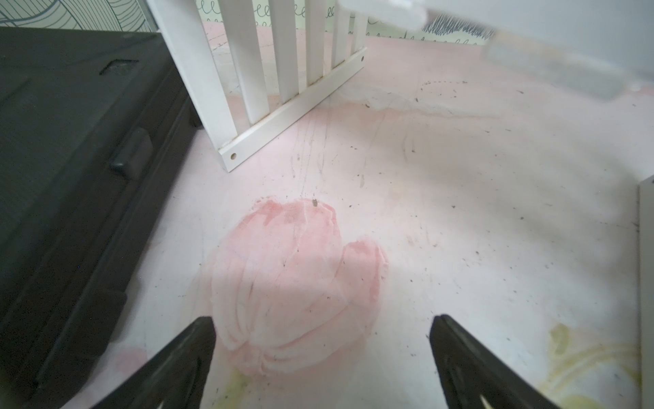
Question: how far do I still have to push forward to be even with the black case at pixel [98, 118]
Answer: about 7.1 centimetres

Question: Can you see if the black case at pixel [98, 118] is left of the fingertips?
Answer: yes

Question: How much should the hand move up or down, in its own frame, to line up with the black case at pixel [98, 118]?
Answer: up: 6.8 centimetres

